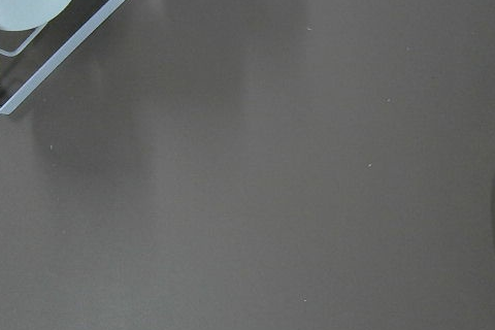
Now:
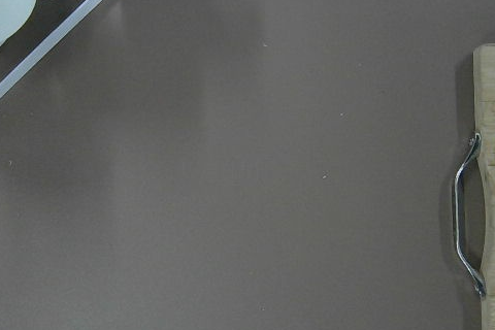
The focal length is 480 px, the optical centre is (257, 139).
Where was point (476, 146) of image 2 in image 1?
out of view
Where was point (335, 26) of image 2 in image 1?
[383, 8]
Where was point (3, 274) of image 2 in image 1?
[43, 258]
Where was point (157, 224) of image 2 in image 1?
[197, 210]
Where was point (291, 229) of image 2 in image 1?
[334, 218]
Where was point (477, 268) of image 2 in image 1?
out of view
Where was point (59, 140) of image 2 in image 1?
[99, 125]
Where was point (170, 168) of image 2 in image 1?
[210, 154]
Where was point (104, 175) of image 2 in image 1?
[144, 161]
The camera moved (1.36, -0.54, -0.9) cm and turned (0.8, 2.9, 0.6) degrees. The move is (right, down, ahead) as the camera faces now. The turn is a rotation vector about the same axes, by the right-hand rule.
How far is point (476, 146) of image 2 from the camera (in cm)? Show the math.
In image 1: out of view, so can't triangulate
Depth ≈ 34.0 cm
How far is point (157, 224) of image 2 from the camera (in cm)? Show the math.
In image 1: (197, 210)
Lens distortion: small
With the camera's turn undone = (197, 210) rotated by (-0.8, -2.9, -0.6) degrees = (173, 218)
Parallax in x = 173 − 157 = 16 px
Pixels from centre = 173 − 257 = -84 px
Depth = (focal length × move right − pixels from centre × move ahead) ÷ parallax = (480 × 1.36 − (-84) × (-0.9)) ÷ 16 = (652.8 − 75.6) ÷ 16 = 577.2 ÷ 16 = 36.1 cm
